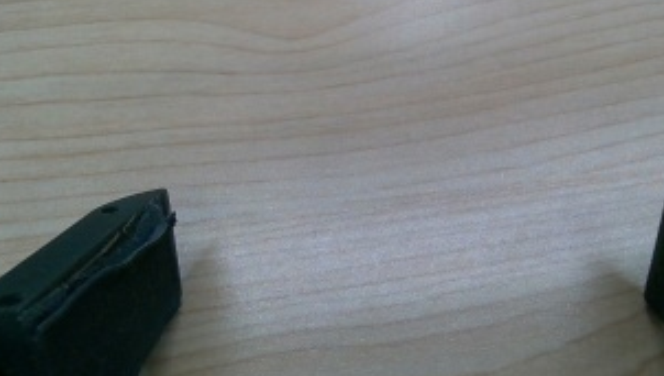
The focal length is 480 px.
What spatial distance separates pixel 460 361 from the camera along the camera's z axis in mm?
116

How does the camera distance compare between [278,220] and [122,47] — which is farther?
[122,47]

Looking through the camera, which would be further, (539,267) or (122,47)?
(122,47)

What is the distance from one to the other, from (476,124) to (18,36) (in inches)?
6.48

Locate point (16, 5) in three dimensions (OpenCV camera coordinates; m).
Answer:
(-0.117, -0.068, 0.186)

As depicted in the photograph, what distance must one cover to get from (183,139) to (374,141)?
6.0cm

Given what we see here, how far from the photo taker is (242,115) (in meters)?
0.155

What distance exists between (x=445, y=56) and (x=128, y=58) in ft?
0.355

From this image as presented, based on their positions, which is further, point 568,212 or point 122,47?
point 122,47

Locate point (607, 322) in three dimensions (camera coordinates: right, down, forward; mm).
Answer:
(58, 28, 95)

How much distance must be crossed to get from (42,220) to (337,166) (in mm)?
88

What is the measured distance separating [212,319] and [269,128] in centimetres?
6.7

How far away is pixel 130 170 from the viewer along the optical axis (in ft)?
0.492

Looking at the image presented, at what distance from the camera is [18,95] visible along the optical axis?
167 millimetres

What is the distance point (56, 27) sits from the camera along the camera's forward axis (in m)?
0.180

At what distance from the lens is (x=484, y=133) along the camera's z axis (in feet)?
0.474

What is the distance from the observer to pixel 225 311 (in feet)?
0.348

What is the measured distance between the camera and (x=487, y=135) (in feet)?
0.473

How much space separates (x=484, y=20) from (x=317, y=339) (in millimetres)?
120

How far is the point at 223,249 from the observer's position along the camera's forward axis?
12.5 cm

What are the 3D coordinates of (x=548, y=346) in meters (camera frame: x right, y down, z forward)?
(0.054, 0.040, 0.115)
